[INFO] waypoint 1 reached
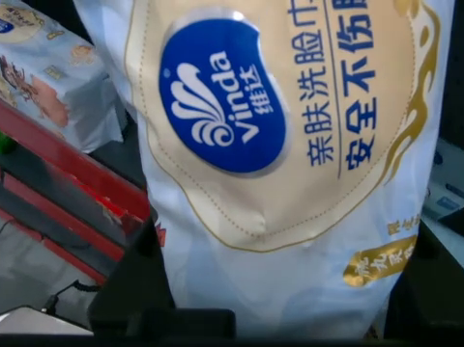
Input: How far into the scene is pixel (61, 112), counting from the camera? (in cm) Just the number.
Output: 33.7
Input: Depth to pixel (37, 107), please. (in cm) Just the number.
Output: 35.8
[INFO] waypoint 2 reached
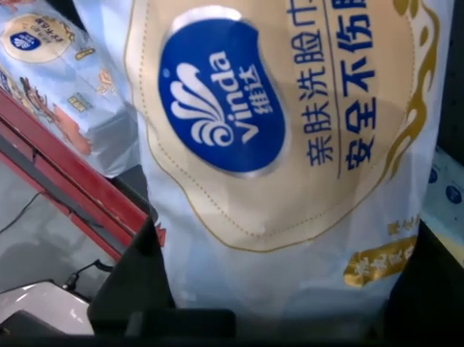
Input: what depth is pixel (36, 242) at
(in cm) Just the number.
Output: 116.4
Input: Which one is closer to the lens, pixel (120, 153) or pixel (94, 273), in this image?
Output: pixel (120, 153)
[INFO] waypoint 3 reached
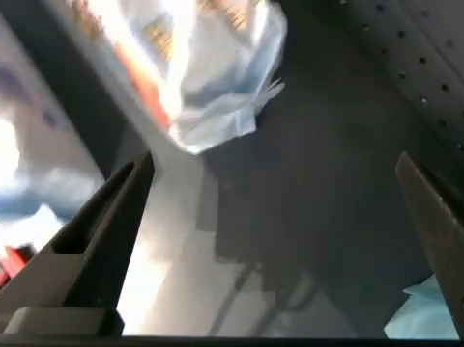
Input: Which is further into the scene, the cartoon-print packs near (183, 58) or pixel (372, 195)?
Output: pixel (372, 195)
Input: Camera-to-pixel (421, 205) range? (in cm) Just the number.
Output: 10.0
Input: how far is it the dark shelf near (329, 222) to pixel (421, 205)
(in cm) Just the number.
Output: 13.8
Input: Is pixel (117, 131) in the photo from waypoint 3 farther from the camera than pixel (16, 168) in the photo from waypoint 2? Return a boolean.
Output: False
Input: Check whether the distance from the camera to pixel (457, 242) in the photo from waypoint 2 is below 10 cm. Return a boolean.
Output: False
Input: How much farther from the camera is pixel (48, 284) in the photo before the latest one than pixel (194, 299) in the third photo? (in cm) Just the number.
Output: 71.0
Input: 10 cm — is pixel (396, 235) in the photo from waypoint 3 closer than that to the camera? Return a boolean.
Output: False
